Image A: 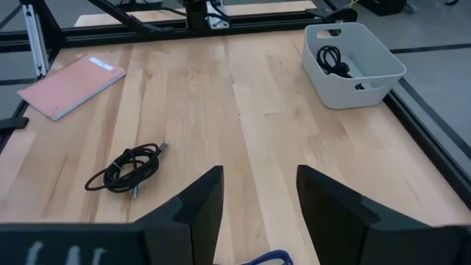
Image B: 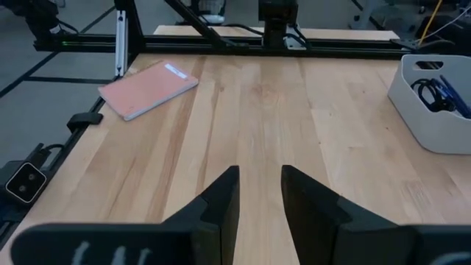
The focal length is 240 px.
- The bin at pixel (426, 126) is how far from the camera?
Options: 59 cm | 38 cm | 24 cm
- 38 cm
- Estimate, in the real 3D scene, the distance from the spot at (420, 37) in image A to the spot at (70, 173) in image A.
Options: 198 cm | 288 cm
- 288 cm
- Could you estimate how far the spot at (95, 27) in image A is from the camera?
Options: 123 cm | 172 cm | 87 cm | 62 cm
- 62 cm
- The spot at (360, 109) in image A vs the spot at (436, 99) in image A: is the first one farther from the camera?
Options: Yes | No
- No
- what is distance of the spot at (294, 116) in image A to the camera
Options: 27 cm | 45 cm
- 45 cm
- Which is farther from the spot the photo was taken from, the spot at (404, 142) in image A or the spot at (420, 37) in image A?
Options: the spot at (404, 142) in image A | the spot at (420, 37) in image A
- the spot at (420, 37) in image A
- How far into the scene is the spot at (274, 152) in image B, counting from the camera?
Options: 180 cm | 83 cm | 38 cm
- 38 cm
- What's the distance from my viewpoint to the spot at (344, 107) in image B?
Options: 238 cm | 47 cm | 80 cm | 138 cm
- 47 cm
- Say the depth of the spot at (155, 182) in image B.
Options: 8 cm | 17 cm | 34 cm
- 34 cm
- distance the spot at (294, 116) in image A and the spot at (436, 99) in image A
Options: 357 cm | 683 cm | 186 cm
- 186 cm
